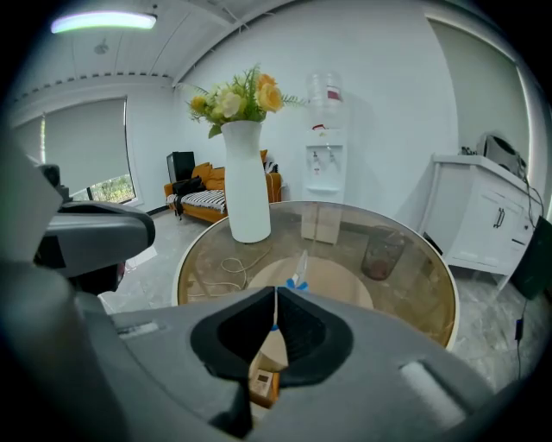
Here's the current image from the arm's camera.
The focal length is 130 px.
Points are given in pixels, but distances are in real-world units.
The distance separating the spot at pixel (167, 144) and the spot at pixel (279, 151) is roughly 2.6m.
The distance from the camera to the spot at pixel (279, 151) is 1.3m.
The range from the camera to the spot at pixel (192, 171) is 2.1m.
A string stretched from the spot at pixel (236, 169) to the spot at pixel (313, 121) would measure 0.9m.
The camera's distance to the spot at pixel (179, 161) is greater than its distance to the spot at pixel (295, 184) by 0.5m.
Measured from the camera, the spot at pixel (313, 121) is 0.8m away.
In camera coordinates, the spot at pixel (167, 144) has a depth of 2.0m.
